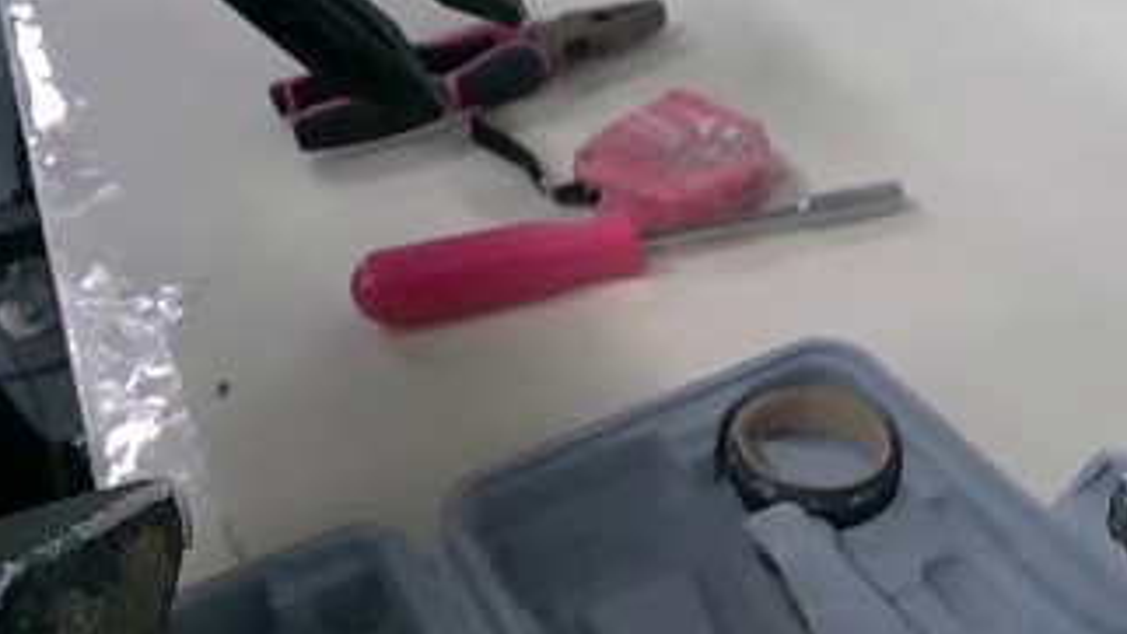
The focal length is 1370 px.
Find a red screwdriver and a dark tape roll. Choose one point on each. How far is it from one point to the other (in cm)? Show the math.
Red screwdriver: pixel (498, 267), depth ≈ 40.8 cm
Dark tape roll: pixel (810, 408), depth ≈ 34.5 cm
Difference across the image ≈ 9.0 cm
Depth difference = 40.8 − 34.5 = 6.3 cm
Distance = √(difference across the image² + depth difference²) = √(9.0² + 6.3²) = 11.0 cm
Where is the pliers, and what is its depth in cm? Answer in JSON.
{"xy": [484, 64], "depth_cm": 49.6}
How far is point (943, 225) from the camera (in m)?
0.427
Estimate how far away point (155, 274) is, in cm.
44.9
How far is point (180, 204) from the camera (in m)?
0.480
